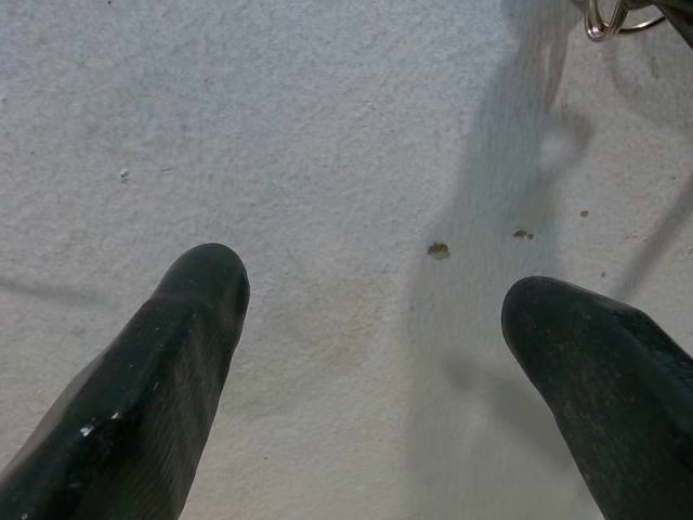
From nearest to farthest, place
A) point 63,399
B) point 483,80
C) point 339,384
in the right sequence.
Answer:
point 63,399, point 483,80, point 339,384

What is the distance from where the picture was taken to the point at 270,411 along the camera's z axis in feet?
0.596

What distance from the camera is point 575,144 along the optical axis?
15.6 cm

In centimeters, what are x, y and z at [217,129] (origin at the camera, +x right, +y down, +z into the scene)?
(-3.9, -3.8, 13.2)

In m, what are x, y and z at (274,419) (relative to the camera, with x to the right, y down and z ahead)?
(-0.031, 0.068, 0.184)

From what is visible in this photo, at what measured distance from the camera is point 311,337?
6.71 inches

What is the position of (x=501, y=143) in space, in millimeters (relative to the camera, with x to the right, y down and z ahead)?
(53, -39, 151)

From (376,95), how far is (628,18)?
0.086 metres

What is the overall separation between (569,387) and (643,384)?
0.057 feet

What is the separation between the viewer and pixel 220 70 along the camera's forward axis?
0.412ft

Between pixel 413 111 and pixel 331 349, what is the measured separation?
94mm

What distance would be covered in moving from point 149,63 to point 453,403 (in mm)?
178

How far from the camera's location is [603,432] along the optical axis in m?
0.070

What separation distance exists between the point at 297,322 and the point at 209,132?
0.244ft

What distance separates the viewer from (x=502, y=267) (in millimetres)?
174

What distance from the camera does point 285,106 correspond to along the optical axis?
0.133m

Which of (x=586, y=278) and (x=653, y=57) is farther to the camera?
(x=586, y=278)

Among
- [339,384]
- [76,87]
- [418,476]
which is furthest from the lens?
[418,476]

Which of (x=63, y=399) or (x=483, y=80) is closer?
(x=63, y=399)

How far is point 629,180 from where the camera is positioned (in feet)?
0.548

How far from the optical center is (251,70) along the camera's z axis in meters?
0.127

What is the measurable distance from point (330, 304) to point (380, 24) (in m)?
0.096
